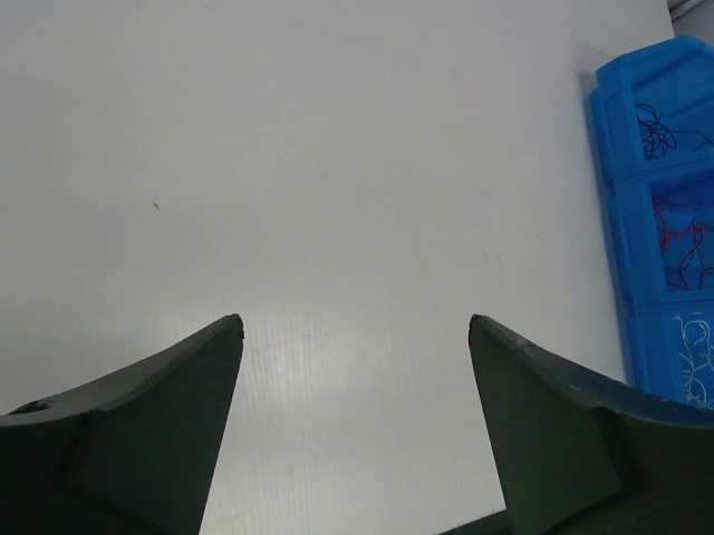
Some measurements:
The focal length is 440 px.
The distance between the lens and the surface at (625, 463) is 6.3 cm.
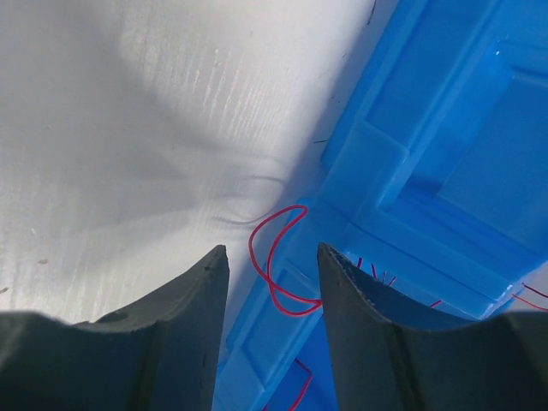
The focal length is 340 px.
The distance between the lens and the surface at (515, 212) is 30.0 cm.
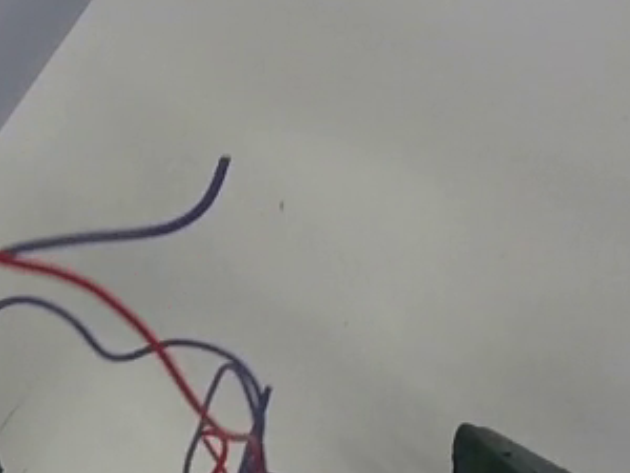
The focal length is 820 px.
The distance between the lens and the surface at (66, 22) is 72.5 cm.
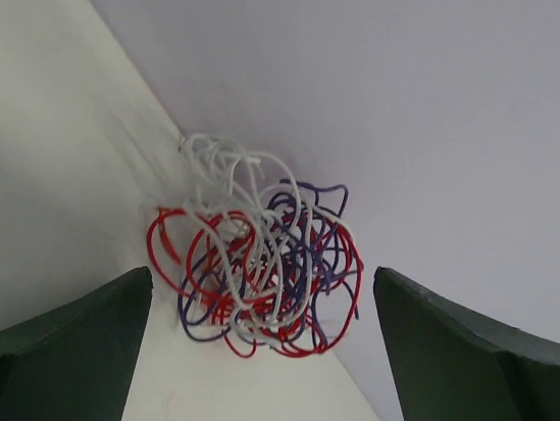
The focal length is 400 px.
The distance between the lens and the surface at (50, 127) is 13.5 cm.
